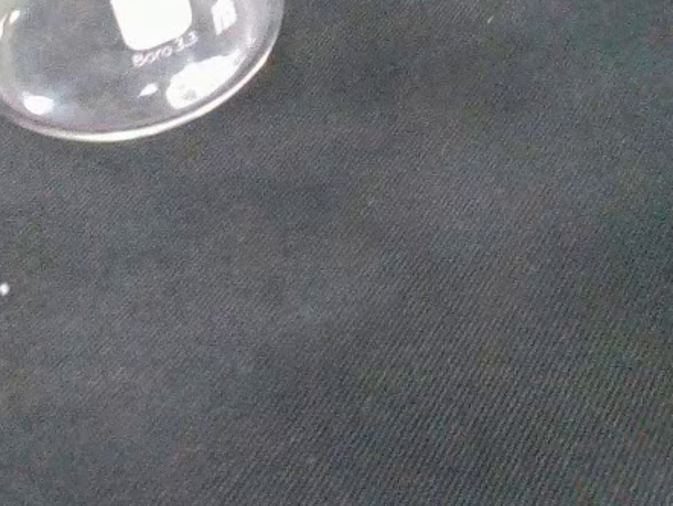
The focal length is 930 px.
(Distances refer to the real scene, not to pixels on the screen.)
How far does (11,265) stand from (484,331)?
0.257ft

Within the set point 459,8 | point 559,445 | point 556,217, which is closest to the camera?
point 559,445

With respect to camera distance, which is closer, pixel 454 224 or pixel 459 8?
pixel 454 224

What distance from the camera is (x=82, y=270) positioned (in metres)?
0.153

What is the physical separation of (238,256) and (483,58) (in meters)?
0.062

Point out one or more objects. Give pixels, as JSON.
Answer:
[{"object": "beaker", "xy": [140, 23]}]

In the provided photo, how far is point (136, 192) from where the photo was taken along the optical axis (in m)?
0.162

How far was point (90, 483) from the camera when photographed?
0.131 m

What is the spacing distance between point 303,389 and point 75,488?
0.035 meters

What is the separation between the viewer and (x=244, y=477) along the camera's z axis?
130 mm

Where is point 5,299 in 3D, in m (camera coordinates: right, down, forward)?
(-0.054, 0.008, 0.150)

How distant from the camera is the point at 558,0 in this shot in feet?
0.608

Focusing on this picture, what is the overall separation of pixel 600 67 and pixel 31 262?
10.7 centimetres

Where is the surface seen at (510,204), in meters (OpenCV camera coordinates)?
(0.029, -0.008, 0.156)

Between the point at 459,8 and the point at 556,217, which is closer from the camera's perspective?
the point at 556,217

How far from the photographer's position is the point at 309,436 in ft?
0.437

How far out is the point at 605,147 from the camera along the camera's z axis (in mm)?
162

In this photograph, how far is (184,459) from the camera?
0.132m
